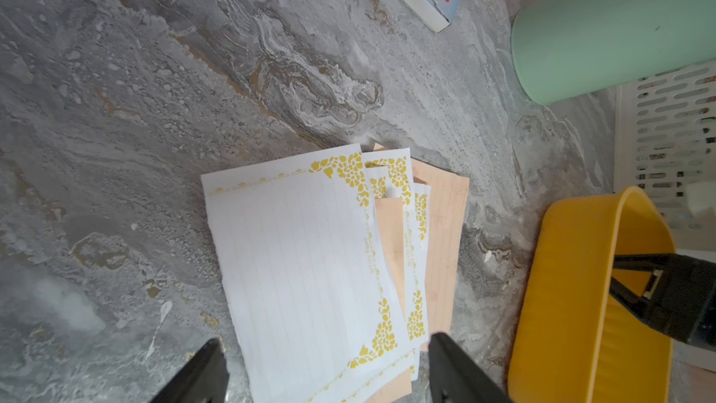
Measured against the claw, the yellow tub @ x=591, y=362 lies right.
In the eye-in-hand camera, the up/down gap between the gripper's aim and the yellow tub @ x=591, y=362 is 0.110 metres down.
In the pointing direction, the distance still to close between the jaws and the yellow tub @ x=591, y=362 is 0.065 metres.
